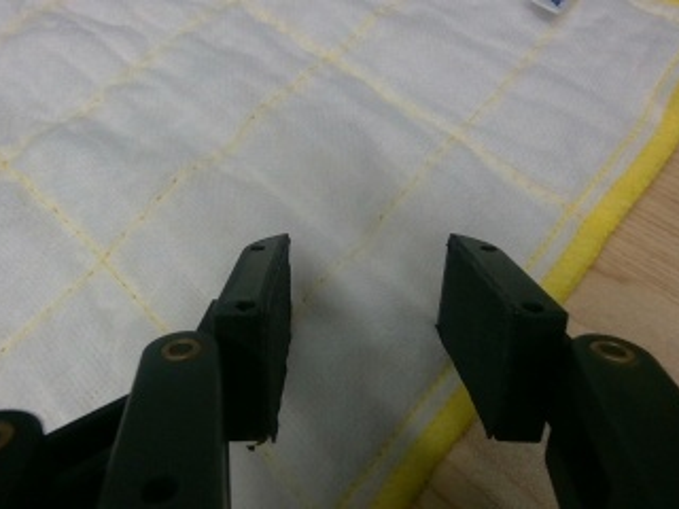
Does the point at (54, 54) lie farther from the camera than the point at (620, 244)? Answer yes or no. yes
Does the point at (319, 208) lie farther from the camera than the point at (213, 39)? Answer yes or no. no
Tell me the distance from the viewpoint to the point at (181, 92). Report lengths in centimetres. approximately 14 centimetres
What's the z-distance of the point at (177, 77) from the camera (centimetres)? approximately 14 centimetres
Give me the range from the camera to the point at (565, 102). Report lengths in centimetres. approximately 14 centimetres
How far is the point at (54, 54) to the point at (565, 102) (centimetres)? approximately 16 centimetres
